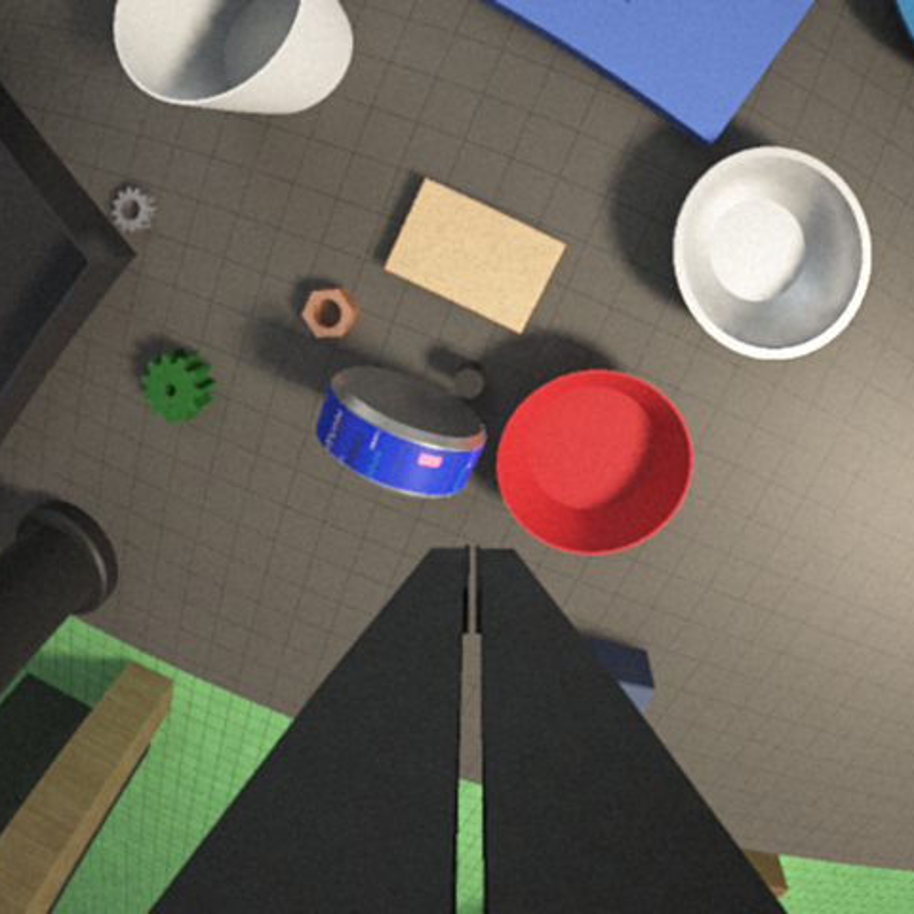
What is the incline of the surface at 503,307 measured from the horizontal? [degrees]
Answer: 0
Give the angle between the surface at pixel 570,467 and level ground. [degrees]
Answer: 0
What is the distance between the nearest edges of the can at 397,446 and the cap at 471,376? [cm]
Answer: 0.5
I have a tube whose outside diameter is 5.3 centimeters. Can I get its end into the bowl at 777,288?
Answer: yes
